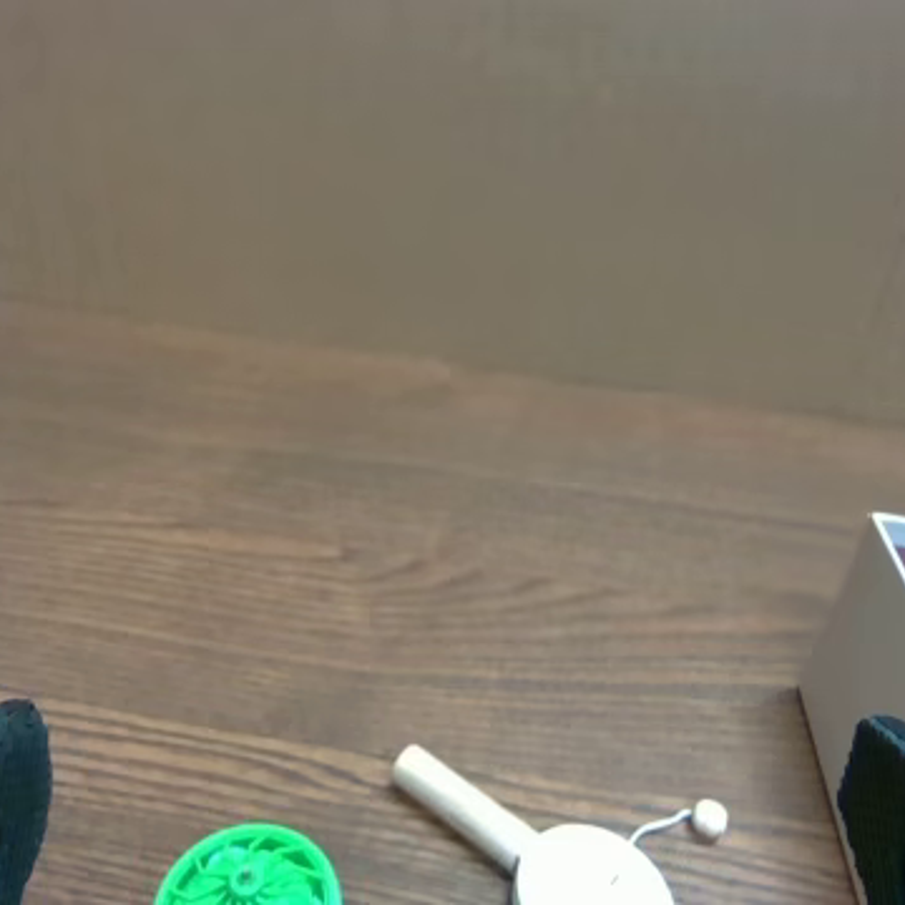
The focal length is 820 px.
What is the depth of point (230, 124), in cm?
55.4
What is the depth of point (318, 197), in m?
0.57
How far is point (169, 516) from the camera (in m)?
0.42
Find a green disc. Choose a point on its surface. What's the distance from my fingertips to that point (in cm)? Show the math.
Where the fingertips would meet: at (444, 744), depth ~ 9.5 cm
Green disc: at (257, 866), depth ~ 23.4 cm
Forward = object depth - fingertip depth = 23.4 - 9.5 = 13.9 cm
Right of the fingertips ~ -5.5 cm
Down from the fingertips ~ 8.5 cm
Distance = sqrt(forward**2 + right**2 + down**2) = sqrt(13.9**2 + (-5.5)**2 + 8.5**2) = 17.2 cm
